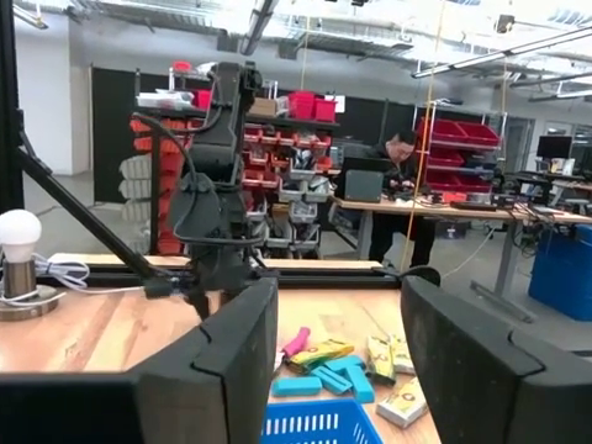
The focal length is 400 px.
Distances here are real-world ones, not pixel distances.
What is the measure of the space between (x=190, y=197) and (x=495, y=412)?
0.439 metres

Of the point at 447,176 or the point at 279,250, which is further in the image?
the point at 447,176

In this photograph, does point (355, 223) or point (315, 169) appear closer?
point (315, 169)

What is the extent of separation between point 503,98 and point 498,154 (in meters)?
0.796

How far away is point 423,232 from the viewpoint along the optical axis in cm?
315.6

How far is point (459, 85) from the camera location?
5476 millimetres

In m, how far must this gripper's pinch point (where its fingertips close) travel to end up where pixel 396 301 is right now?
0.710

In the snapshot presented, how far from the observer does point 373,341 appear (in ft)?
1.875

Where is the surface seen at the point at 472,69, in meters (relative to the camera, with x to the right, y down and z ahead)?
(2.438, -2.098, 5.436)

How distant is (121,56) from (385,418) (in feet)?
17.972

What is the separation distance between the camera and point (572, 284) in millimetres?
2964

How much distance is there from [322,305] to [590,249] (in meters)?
2.957

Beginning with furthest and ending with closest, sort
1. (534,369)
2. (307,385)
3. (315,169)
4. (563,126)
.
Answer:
1. (563,126)
2. (315,169)
3. (307,385)
4. (534,369)

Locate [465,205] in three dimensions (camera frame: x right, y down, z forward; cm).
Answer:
(124.1, -12.2, 289.3)

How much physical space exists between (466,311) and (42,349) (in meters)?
0.590

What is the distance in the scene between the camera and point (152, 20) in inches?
189.46

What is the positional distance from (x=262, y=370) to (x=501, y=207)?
10.556 feet

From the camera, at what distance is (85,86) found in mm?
4846

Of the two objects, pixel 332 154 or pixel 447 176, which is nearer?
pixel 332 154

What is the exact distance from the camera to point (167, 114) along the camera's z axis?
263.1 centimetres

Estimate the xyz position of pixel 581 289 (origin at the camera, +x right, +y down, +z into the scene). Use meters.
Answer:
(2.114, 0.498, 2.897)

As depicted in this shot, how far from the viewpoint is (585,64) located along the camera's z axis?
5.138m

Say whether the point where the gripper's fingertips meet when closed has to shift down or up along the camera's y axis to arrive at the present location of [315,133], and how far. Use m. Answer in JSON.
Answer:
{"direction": "up", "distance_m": 0.578}

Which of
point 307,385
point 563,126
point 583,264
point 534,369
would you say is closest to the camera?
point 534,369

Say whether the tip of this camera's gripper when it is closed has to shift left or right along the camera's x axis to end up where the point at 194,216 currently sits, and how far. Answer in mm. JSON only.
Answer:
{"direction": "left", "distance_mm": 129}

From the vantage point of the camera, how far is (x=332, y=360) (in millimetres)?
531

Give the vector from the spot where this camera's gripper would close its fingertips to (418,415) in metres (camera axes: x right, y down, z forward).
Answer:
(0.126, 0.197, 0.332)
